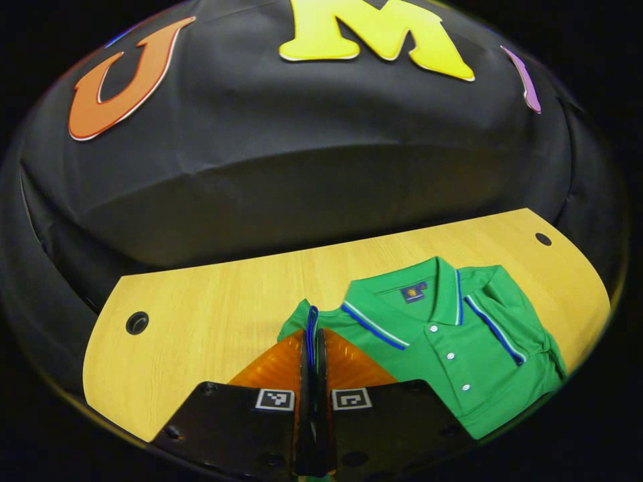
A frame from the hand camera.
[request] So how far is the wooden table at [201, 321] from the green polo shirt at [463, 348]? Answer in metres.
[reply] 0.326
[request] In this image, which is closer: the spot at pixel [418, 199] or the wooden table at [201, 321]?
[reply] wooden table at [201, 321]
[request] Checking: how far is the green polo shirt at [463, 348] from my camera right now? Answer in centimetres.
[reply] 17.0
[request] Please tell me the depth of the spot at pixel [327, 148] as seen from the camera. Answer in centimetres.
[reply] 26.5
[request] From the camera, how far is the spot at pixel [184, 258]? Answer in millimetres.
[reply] 330
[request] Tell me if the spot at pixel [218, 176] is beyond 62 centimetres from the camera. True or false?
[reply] False
